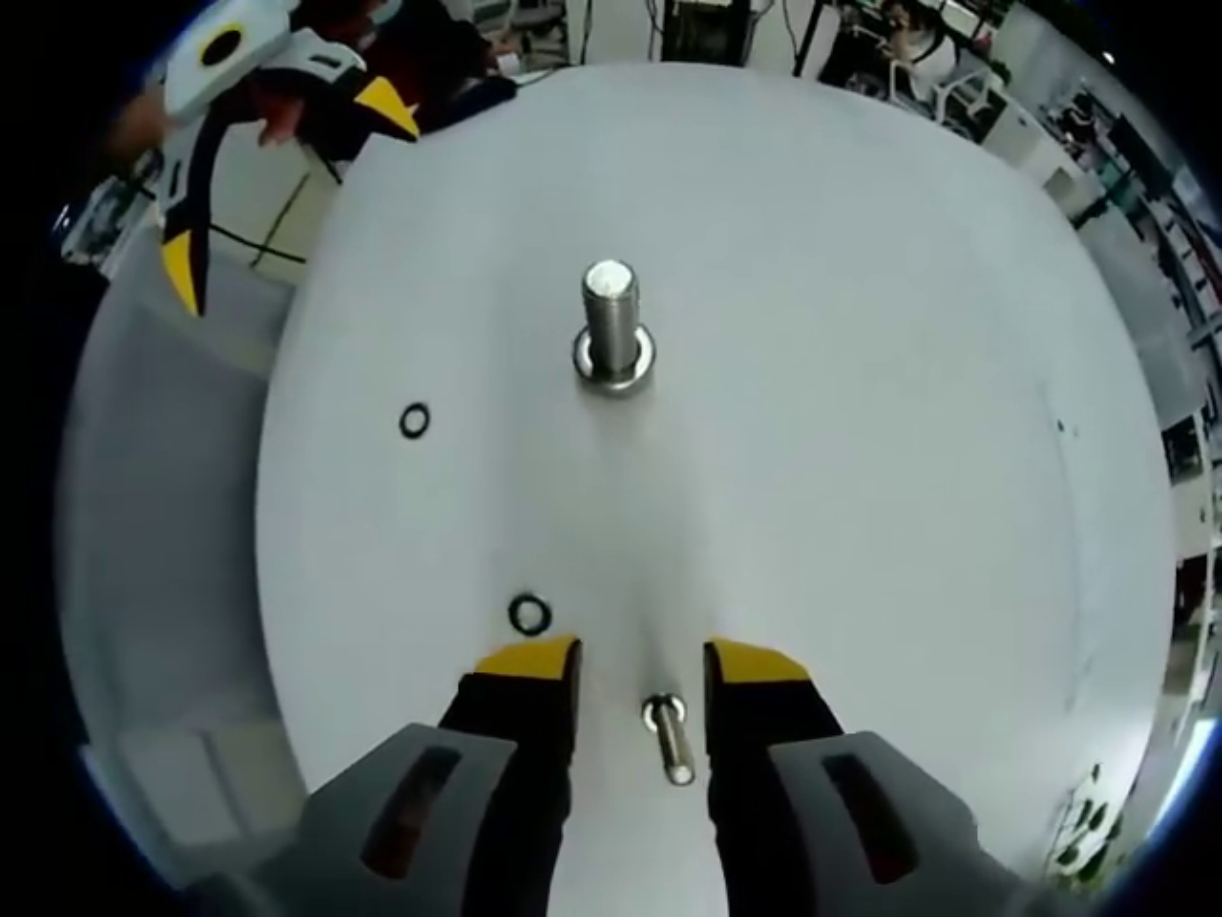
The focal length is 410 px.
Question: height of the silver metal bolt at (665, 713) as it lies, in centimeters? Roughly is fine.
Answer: In this pose, the height of the silver metal bolt at (665, 713) is 6 centimeters.

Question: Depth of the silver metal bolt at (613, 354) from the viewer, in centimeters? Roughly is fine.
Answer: The camera sees the silver metal bolt at (613, 354) at a depth of 16 centimeters.

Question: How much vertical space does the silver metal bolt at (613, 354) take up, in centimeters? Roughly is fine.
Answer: As it sits, the silver metal bolt at (613, 354) is 7 centimeters tall.

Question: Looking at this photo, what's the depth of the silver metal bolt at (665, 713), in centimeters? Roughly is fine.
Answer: The scene depth at the silver metal bolt at (665, 713) is 14 centimeters.

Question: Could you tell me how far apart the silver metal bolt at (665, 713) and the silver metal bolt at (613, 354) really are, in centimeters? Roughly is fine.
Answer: The estimated distance from the silver metal bolt at (613, 354) to the silver metal bolt at (665, 713) is 14 centimeters.

